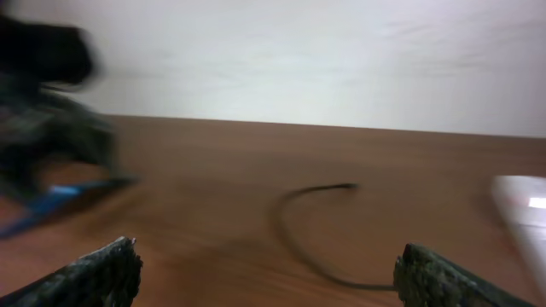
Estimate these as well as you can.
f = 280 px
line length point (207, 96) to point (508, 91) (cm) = 62.2
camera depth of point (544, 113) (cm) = 47.8
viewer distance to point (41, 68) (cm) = 29.1
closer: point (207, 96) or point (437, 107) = point (437, 107)
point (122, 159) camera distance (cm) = 56.9
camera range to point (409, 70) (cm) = 51.8
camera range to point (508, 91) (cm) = 47.9
